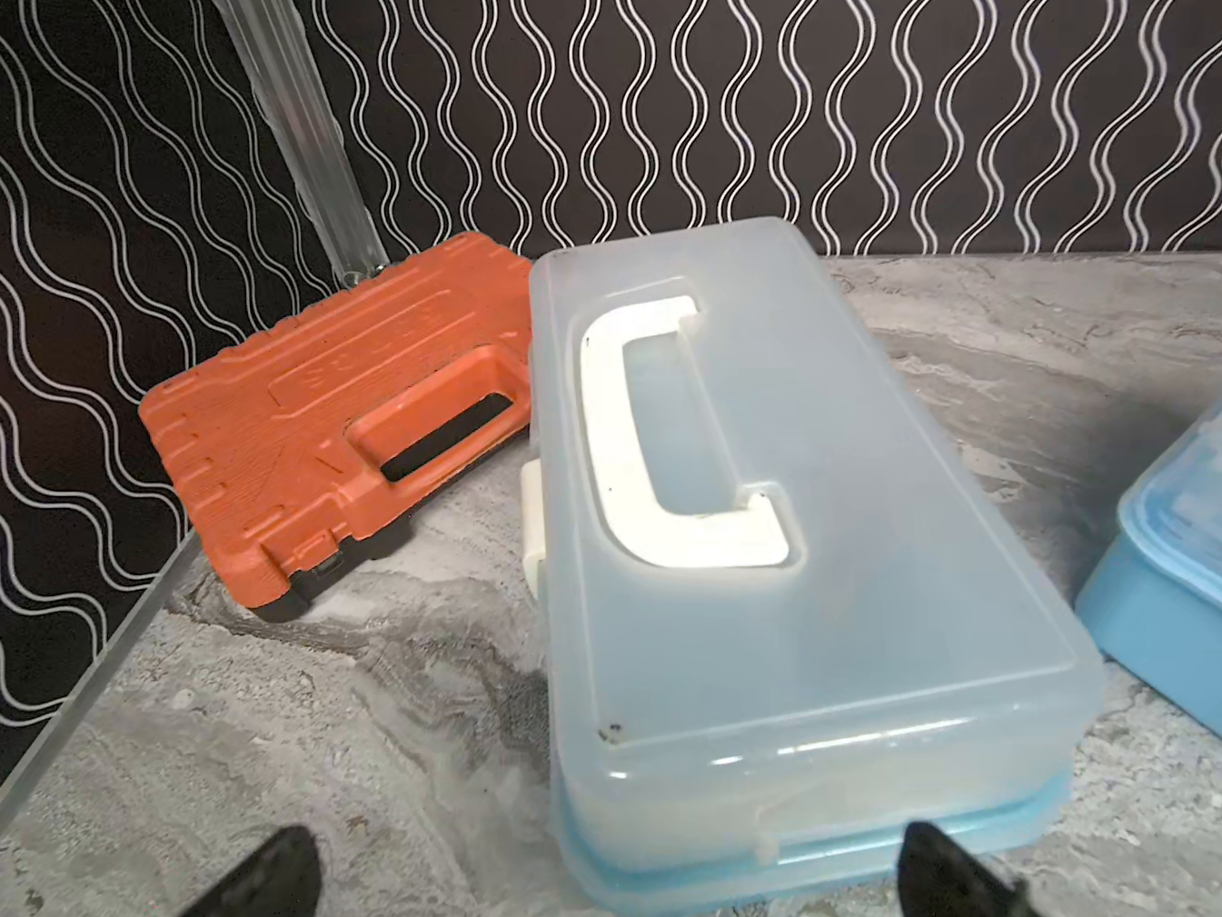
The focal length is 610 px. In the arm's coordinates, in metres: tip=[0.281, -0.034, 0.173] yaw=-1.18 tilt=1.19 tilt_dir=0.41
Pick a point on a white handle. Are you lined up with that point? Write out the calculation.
White handle: at (729, 539)
Going straight down, the gripper lands at: (637, 903)
Error right in the picture ≈ 0.033 m
Error up in the picture ≈ 0.083 m
Picture right, in the arm's axes = (cos(yaw), sin(yaw)) = (cos(-1.18), sin(-1.18)) = (0.381, -0.925)
Picture up, in the arm's axes = (-sin(yaw), cos(yaw)) = (0.925, 0.381)
Move = error right * picture right + error up * picture up = 0.033 * (0.381, -0.925) + 0.083 * (0.925, 0.381) = (0.089, 0.001) m
Target = tip + move = (0.281, -0.034) + (0.089, 0.001) = (0.370, -0.033) m
Distance to move = sqrt(0.089^2 + 0.001^2) = 0.089 m
Lined up (within 0.02 m)? 0.089 >= 0.02, so no
